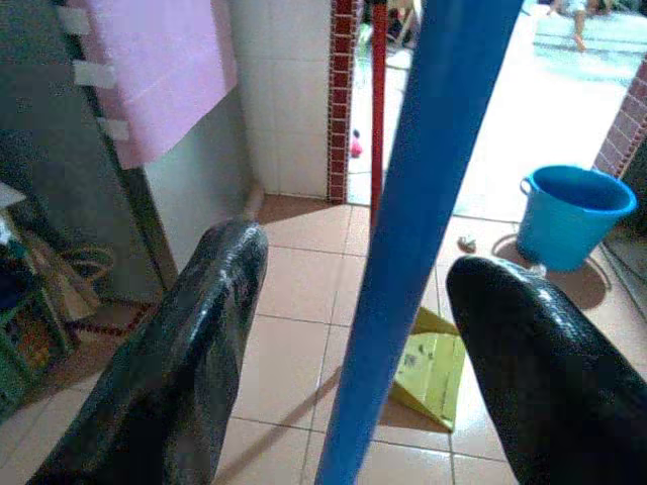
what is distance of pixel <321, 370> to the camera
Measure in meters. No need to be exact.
About 0.98 meters
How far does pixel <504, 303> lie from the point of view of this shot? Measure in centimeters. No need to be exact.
About 8 centimeters
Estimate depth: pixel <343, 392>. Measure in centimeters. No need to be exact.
About 13 centimeters
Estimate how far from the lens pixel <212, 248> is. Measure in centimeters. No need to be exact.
About 8 centimeters
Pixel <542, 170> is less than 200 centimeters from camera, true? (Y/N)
Y
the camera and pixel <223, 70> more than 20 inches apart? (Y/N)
Y
